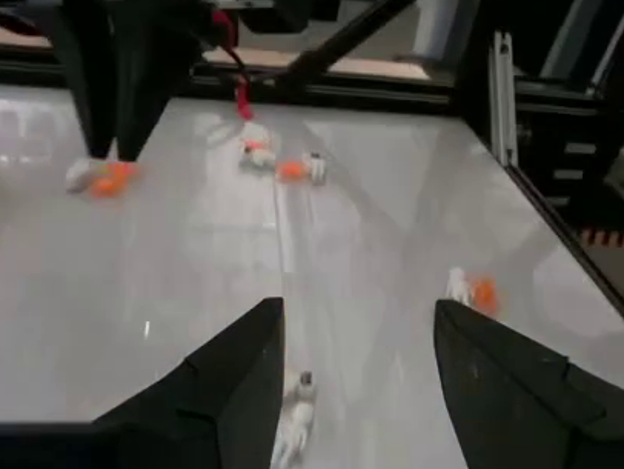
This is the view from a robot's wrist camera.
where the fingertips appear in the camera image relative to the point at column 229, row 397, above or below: Above.
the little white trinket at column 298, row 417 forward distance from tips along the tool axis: 11 cm.
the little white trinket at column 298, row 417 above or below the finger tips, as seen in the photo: Below.
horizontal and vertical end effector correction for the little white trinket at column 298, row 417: Left 2 cm; down 12 cm.
